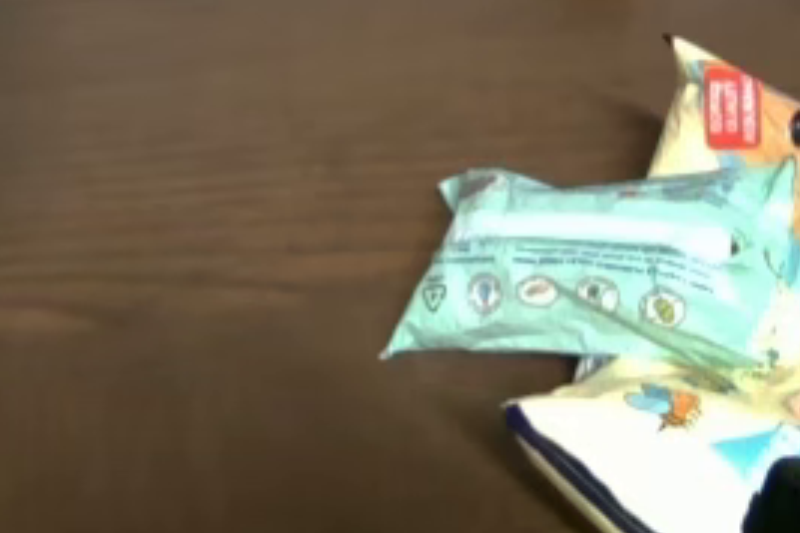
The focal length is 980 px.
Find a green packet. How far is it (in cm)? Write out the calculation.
Pixel: (630, 270)
Opposite edges: (440, 250), (784, 266)
Apparent size = √((784 - 440)² + (266 - 250)²) = 344 px
True size ≈ 9.9 cm
Depth = focal length × true size / apparent size = 980 × 9.9 / 344 = 28.2 cm
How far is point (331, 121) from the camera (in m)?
0.42
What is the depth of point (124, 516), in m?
0.29
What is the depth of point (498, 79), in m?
0.43
